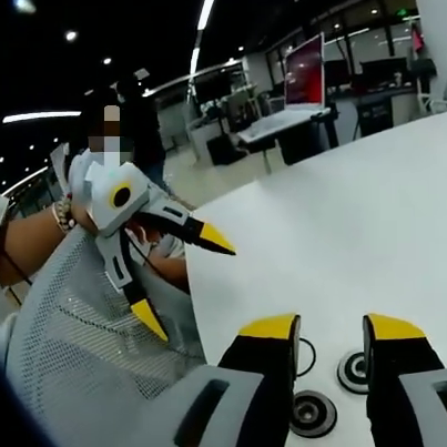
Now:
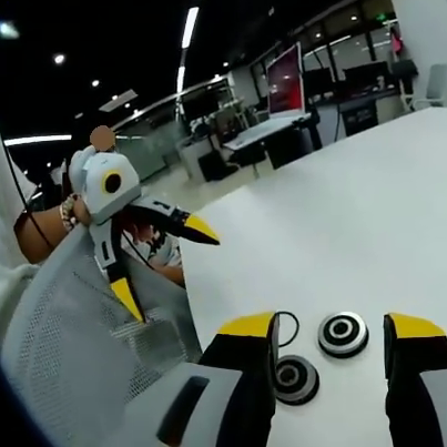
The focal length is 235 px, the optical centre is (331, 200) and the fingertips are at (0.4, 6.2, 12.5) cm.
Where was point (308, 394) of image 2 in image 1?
[326, 430]
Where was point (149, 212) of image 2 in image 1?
[159, 219]
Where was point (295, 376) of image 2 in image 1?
[314, 413]
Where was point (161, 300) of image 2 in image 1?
[169, 311]
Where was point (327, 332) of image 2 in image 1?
[349, 369]
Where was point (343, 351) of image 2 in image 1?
[364, 389]
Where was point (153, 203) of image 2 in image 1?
[163, 209]
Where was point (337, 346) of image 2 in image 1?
[359, 385]
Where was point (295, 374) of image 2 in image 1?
[314, 411]
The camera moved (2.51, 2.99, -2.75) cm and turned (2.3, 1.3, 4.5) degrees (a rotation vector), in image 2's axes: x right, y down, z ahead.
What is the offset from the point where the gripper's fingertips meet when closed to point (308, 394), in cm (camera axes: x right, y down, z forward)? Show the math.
In image 1: (326, 430)
Lens distortion: too large to triangulate
Depth by eye ~ 13.3 cm
Right of the camera ~ -1.8 cm
Down from the camera ~ 14.7 cm
Offset = (right, down, depth) - fingertips = (-1.8, 14.7, 13.3) - (0.4, 6.2, 12.5) = (-2.2, 8.5, 0.8) cm
Would the fingertips close on that exact spot? no
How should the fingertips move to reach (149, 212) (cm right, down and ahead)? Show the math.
In image 1: (159, 219)
Lens distortion: too large to triangulate
Depth by eye ~ 21.8 cm
Right of the camera ~ -21.7 cm
Down from the camera ~ 1.4 cm
Offset = (right, down, depth) - fingertips = (-21.7, 1.4, 21.8) - (0.4, 6.2, 12.5) = (-22.1, -4.8, 9.3) cm
Would the fingertips close on that exact spot? no
